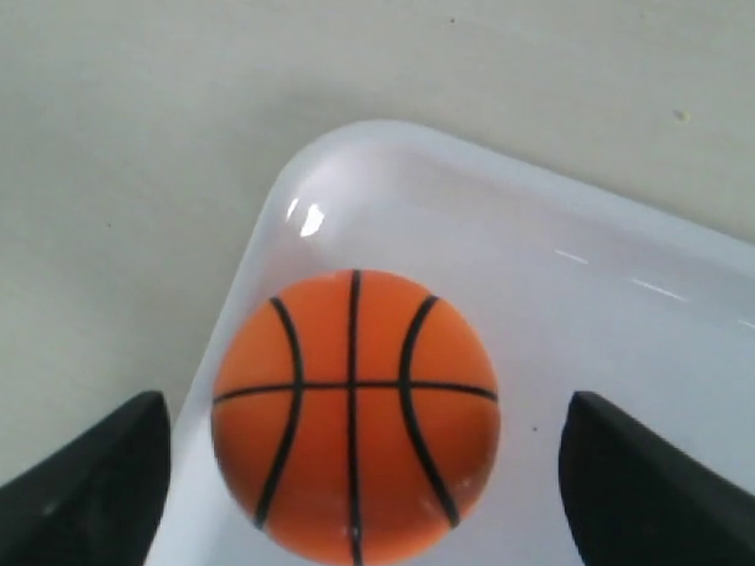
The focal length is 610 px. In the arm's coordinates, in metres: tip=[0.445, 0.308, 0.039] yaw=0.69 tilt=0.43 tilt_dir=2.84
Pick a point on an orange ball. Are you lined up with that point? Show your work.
Orange ball: pixel (357, 413)
Where the gripper would land: (368, 436)
Gap right in the image ≈ 0.002 m
Gap up in the image ≈ 0.009 m
Image right, in the arm's axes = (cos(yaw), sin(yaw)) = (cos(0.69), sin(0.69)) = (0.771, 0.637)
Image up, in the arm's axes = (-sin(yaw), cos(yaw)) = (-0.637, 0.771)
Move = gap right × image right + gap up × image up = 0.002 × (0.771, 0.637) + 0.009 × (-0.637, 0.771) = (-0.004, 0.008) m
Goal = tip + move = (0.445, 0.308) + (-0.004, 0.008) = (0.441, 0.316) m
Length of the move = √((-0.004)² + 0.008²) = 0.009 m
Lined up (within 0.02 m)? 0.009 < 0.02, so yes
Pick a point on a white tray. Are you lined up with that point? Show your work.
White tray: pixel (587, 289)
Where the gripper would land: (368, 436)
Gap right in the image ≈ 0.044 m
Gap up in the image ≈ 0.030 m
Image right, in the arm's axes = (cos(yaw), sin(yaw)) = (cos(0.69), sin(0.69)) = (0.771, 0.637)
Image up, in the arm's axes = (-sin(yaw), cos(yaw)) = (-0.637, 0.771)
Move = gap right × image right + gap up × image up = 0.044 × (0.771, 0.637) + 0.030 × (-0.637, 0.771) = (0.015, 0.051) m
Goal = tip + move = (0.445, 0.308) + (0.015, 0.051) = (0.460, 0.359) m
Length of the move = √(0.015² + 0.051²) = 0.053 m
Lined up (within 0.02 m)? 0.053 ≥ 0.02, so no
